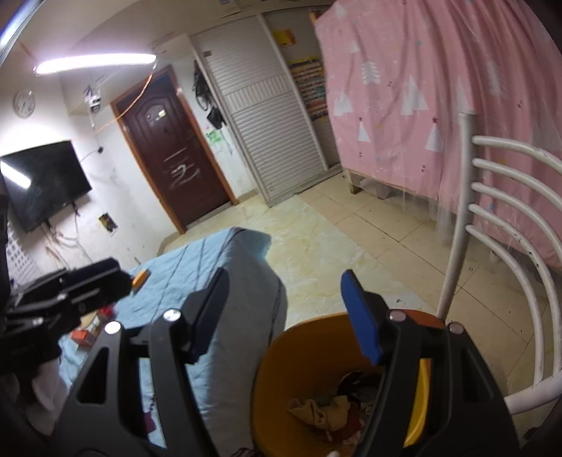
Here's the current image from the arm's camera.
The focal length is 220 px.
* **deeper object, the spot at pixel (334, 207) vs the spot at pixel (451, 240):** The spot at pixel (334, 207)
* **deeper object, the spot at pixel (392, 241) vs the spot at pixel (286, 153):** The spot at pixel (286, 153)
* **deeper object, the spot at pixel (192, 148) vs the spot at pixel (294, 58):** The spot at pixel (192, 148)
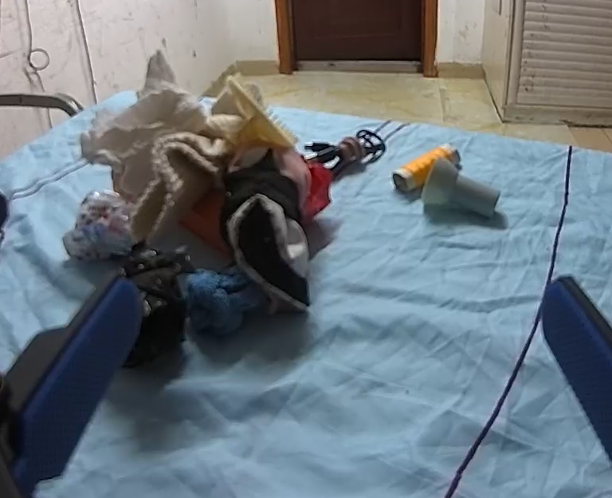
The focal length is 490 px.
* **deeper object, the orange bottle at (421, 169) vs the spot at pixel (374, 144):** The spot at pixel (374, 144)
* **deeper object, the spot at pixel (229, 390) vs the spot at pixel (339, 188):** The spot at pixel (339, 188)
* **deeper object, the paper cup at (457, 193) vs the spot at pixel (333, 94):** The spot at pixel (333, 94)
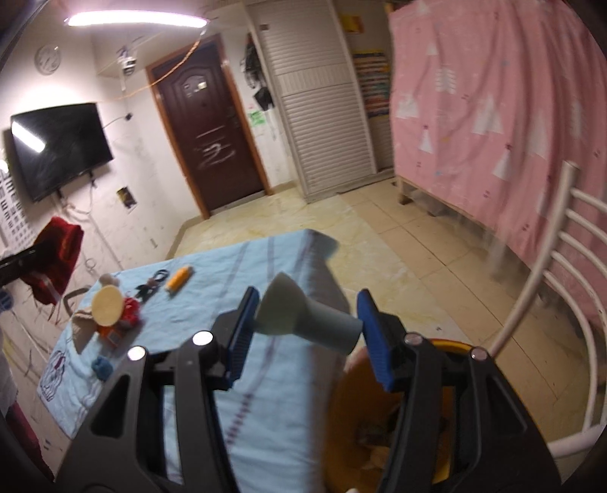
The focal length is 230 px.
* **deeper object, the grey funnel-shaped tube at (303, 320) vs the spot at pixel (475, 73):** The spot at pixel (475, 73)
* **deeper object, the red wrapper at (131, 311) vs the spot at pixel (303, 62):** The spot at pixel (303, 62)
* **deeper object, the spot at pixel (279, 268) vs the spot at pixel (408, 205):** The spot at pixel (408, 205)
